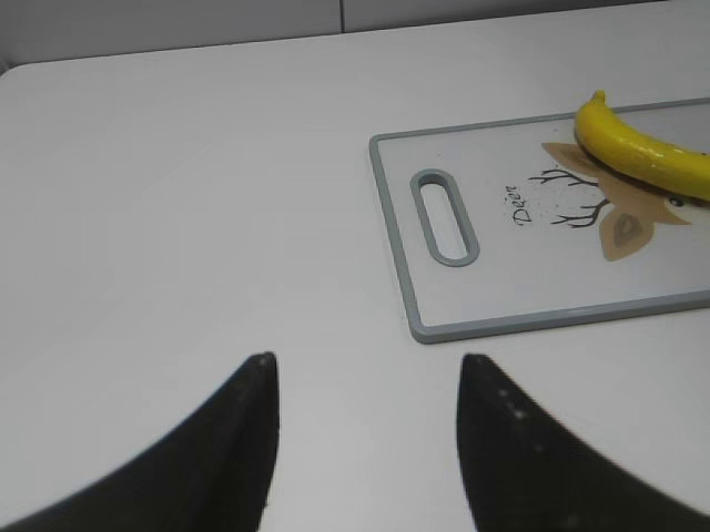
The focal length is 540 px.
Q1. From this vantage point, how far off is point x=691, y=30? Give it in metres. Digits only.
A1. 0.625

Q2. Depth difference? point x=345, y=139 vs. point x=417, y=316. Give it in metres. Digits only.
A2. 0.140

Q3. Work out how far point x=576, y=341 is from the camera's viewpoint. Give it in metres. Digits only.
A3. 0.376

